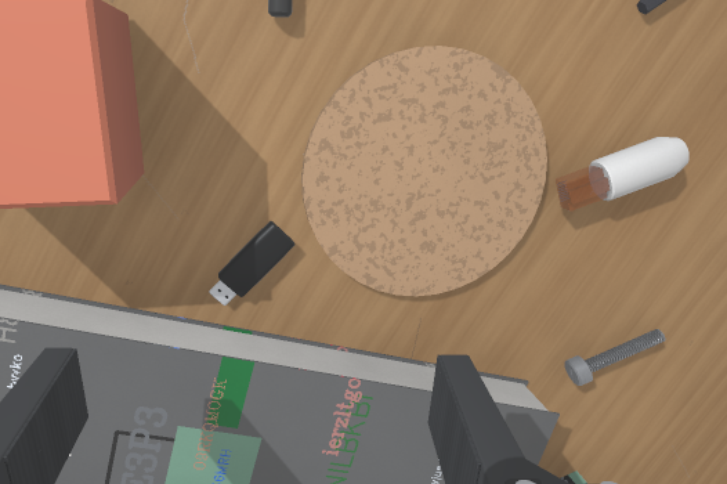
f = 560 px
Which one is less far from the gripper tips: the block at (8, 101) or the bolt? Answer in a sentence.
The answer is the block.

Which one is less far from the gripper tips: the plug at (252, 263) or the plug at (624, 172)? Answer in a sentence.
The answer is the plug at (252, 263).

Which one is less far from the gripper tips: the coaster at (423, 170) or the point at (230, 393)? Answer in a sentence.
The answer is the point at (230, 393).

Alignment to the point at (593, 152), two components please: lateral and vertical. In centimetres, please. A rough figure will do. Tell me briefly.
Roughly 12 cm right and 4 cm up.

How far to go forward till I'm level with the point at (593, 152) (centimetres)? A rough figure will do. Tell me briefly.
Roughly 9 cm.

